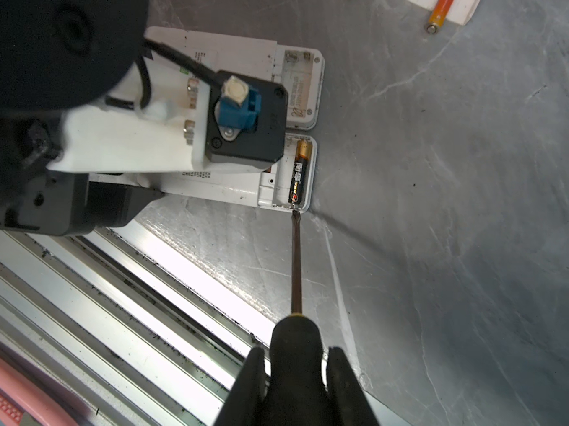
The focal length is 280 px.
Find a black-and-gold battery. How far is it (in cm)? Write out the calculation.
Position in the image: (303, 144)
Edge pixels: (295, 205), (305, 139)
Apparent span = √((305 - 295)² + (205 - 139)²) = 67 px
True span ≈ 4.6 cm
Depth = focal length · true span / apparent span = 280 · 4.6 / 67 = 19.2 cm
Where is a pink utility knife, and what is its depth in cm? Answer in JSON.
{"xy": [38, 422], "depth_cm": 19.8}
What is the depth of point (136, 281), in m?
0.236
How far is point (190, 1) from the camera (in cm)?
22.8
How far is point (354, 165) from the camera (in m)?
0.212
